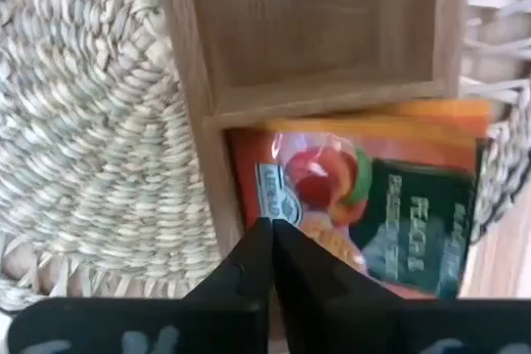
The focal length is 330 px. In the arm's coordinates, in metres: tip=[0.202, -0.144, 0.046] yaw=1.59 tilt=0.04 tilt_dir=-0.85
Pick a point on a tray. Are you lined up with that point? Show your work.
Tray: pixel (341, 96)
Where the gripper would land: (270, 215)
Offset right in the image ≈ 0.020 m
Offset up in the image ≈ 0.042 m
Image right, in the arm's axes = (cos(yaw), sin(yaw)) = (cos(1.59), sin(1.59)) = (-0.019, 1.000)
Image up, in the arm's axes = (-sin(yaw), cos(yaw)) = (-1.000, -0.019)
Move = offset right × image right + offset up × image up = 0.020 × (-0.019, 1.000) + 0.042 × (-1.000, -0.019) = (-0.042, 0.019) m
New position = tip + move = (0.202, -0.144) + (-0.042, 0.019) = (0.160, -0.125) m
Distance to move = √((-0.042)² + 0.019²) = 0.046 m
Lined up (within 0.02 m)? 0.046 ≥ 0.02, so no
